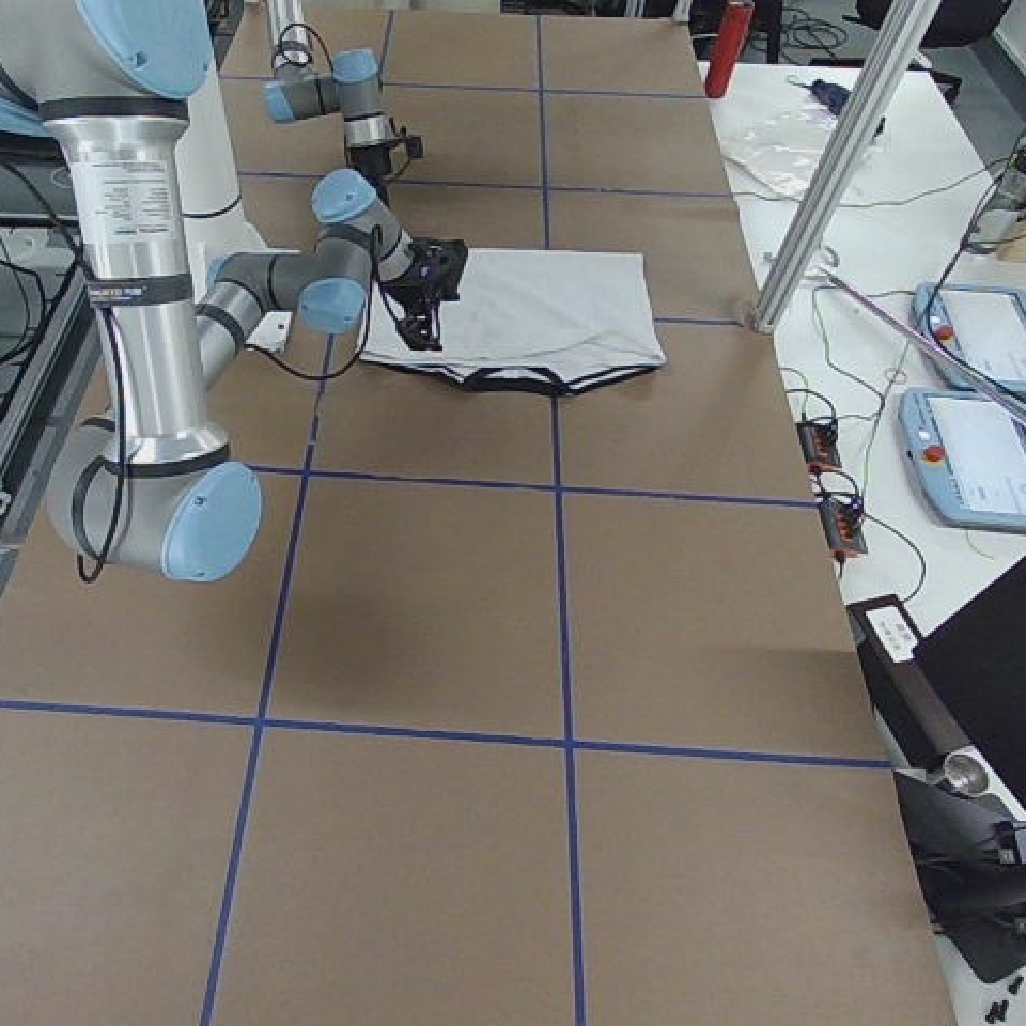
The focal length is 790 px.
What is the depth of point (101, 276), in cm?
66.1
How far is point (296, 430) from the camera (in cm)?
130.4
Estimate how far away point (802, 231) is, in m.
1.27
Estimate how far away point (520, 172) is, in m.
1.74
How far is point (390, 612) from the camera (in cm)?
111.5
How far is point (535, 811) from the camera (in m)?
0.96
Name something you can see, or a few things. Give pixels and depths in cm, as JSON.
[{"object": "red cylinder bottle", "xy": [732, 33], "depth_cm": 199.1}, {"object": "aluminium frame post", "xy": [909, 35], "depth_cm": 101.2}, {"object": "clear plastic sheet", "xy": [785, 142], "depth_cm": 197.3}]
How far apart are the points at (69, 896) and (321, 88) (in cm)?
136.1
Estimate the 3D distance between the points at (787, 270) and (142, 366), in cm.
111.0
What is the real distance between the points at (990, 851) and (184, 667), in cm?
105.3
